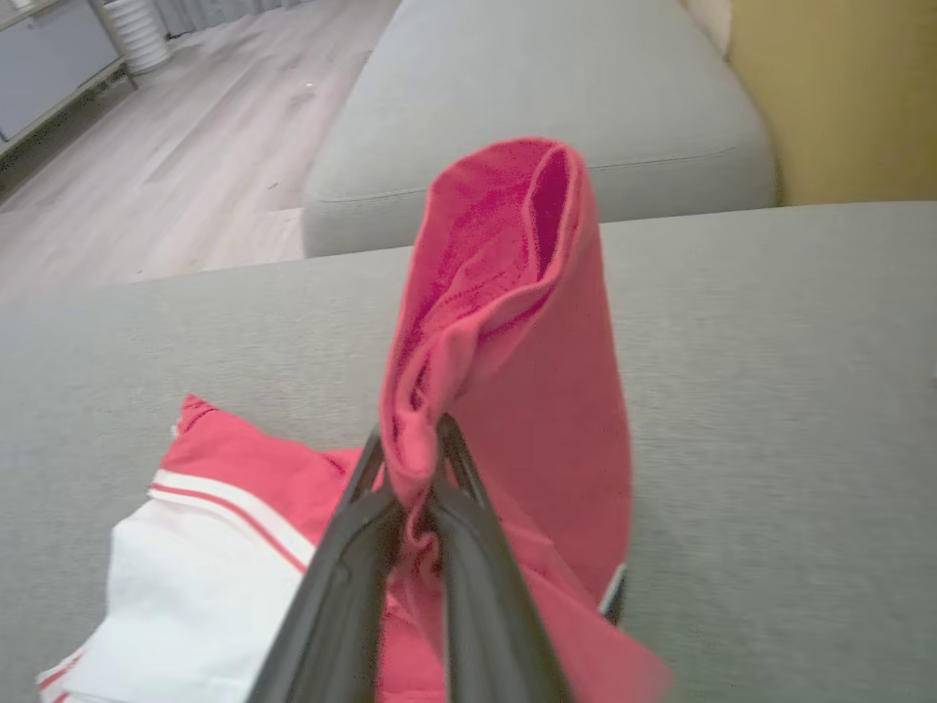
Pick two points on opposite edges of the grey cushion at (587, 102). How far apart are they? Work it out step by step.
Actual size ≈ 50.5 cm
Edges: (331, 131), (740, 86)
Size in pixels = √((740 − 331)² + (131 − 86)²) = 411 px
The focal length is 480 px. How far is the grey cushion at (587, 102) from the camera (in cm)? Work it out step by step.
Depth = focal length × actual size / size in pixels = 480 × 50.5 / 411 = 59.0 cm
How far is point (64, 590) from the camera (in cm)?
27.1
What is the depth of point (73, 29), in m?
2.198
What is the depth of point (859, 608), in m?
0.183
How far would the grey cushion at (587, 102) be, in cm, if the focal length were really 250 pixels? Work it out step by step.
Depth = focal length × actual size / size in pixels = 250 × 50.5 / 411 = 30.7 cm
